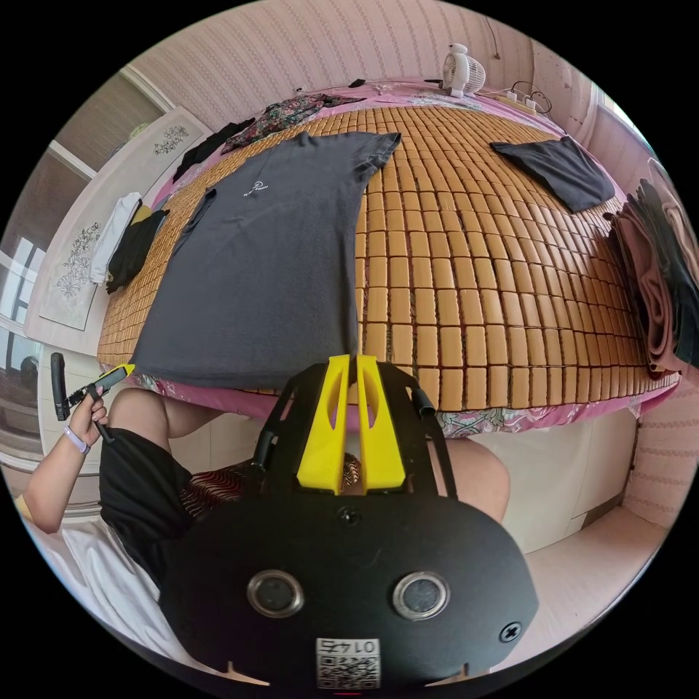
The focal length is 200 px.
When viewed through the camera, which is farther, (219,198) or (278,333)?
(219,198)

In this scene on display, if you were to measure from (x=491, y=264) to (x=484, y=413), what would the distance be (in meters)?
0.160

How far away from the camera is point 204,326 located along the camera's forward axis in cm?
25.8

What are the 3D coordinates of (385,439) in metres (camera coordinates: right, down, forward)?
(0.012, 0.030, 0.070)

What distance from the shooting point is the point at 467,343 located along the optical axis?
17.6cm

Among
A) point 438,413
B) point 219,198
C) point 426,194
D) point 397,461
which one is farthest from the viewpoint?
point 219,198

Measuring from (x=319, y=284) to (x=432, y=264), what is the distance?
5.00 inches

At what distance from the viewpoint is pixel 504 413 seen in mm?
165

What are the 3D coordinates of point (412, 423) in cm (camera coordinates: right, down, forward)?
(2.4, 2.6, 7.5)

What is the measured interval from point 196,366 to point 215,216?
0.351 meters

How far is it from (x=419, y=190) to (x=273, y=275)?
0.234 meters

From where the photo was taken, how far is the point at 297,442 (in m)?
0.069

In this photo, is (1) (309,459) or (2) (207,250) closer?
(1) (309,459)

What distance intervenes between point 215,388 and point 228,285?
15.0cm

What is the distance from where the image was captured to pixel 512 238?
0.590 feet

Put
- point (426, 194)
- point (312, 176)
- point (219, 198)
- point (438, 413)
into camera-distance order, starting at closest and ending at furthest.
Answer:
point (438, 413) → point (426, 194) → point (312, 176) → point (219, 198)

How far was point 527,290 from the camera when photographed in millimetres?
168

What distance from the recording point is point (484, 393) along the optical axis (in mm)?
165

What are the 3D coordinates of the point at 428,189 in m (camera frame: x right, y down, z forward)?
(0.108, -0.230, 0.220)

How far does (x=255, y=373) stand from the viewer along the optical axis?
22.0 centimetres

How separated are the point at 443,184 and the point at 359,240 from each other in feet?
0.536

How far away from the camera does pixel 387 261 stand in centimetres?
21.2

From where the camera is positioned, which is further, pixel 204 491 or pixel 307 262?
pixel 204 491
